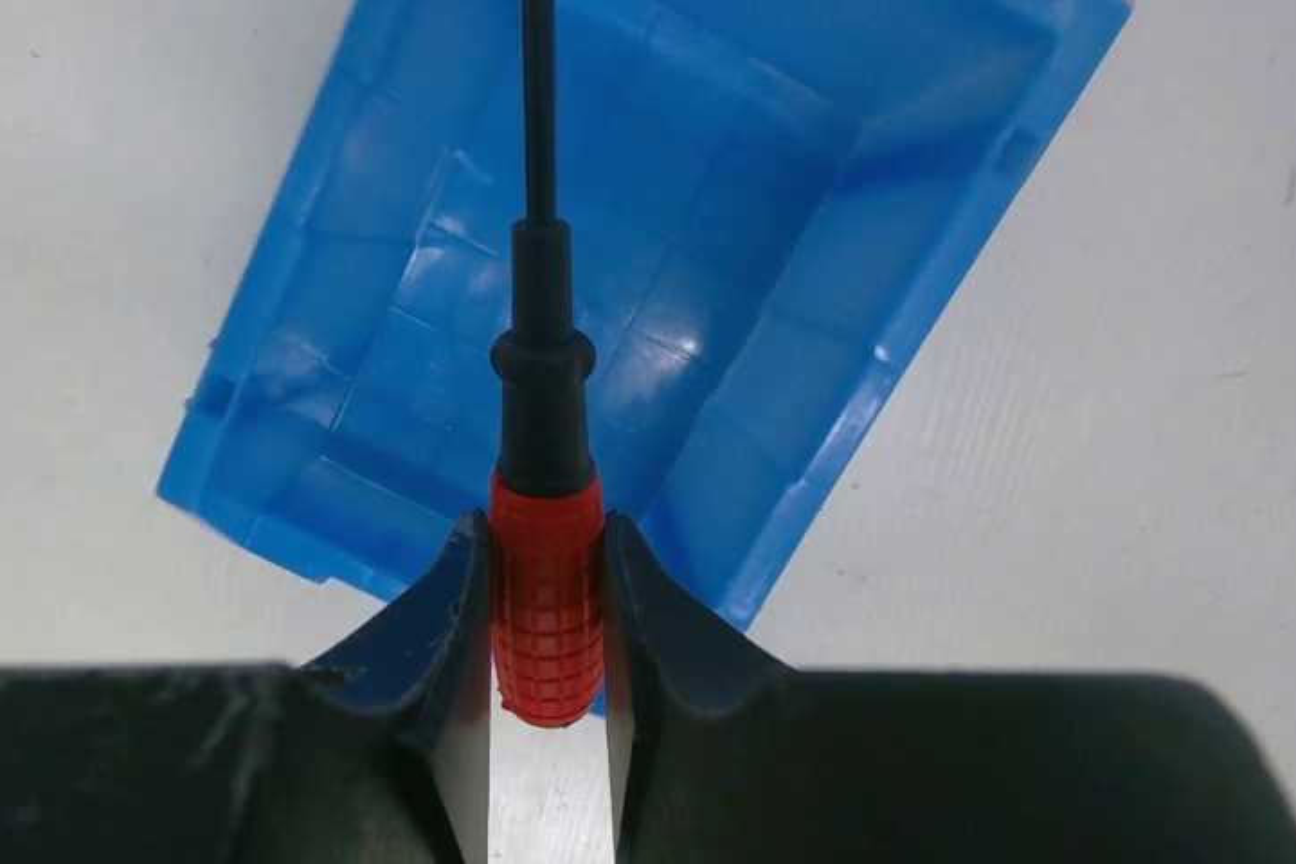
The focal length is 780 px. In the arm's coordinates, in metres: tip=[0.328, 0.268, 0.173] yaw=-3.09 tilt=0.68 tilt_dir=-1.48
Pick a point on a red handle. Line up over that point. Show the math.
Red handle: pixel (546, 531)
Going straight down, the gripper lands at: (554, 531)
Offset right in the picture ≈ 0.000 m
Offset up in the picture ≈ 0.007 m
Picture right, in the arm's axes = (cos(yaw), sin(yaw)) = (cos(-3.09), sin(-3.09)) = (-0.999, -0.052)
Picture up, in the arm's axes = (-sin(yaw), cos(yaw)) = (0.052, -0.999)
Move = offset right × picture right + offset up × picture up = 0.000 × (-0.999, -0.052) + 0.007 × (0.052, -0.999) = (0.000, -0.007) m
Goal = tip + move = (0.328, 0.268) + (0.000, -0.007) = (0.328, 0.261) m
Distance to move = √(0.000² + (-0.007)²) = 0.007 m
Lined up before the move (within 0.02 m)? 0.007 < 0.02, so yes
